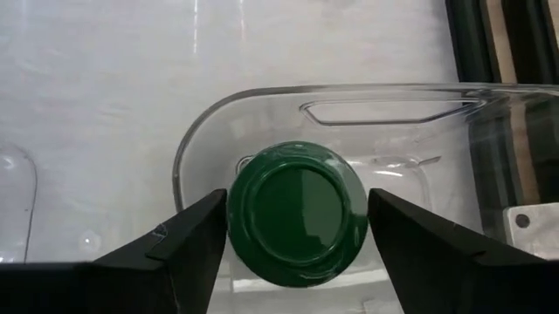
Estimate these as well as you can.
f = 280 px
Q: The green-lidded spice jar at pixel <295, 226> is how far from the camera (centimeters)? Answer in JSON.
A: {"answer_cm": 8.8}
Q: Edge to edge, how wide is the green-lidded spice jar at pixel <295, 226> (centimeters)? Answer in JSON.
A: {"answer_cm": 4.4}
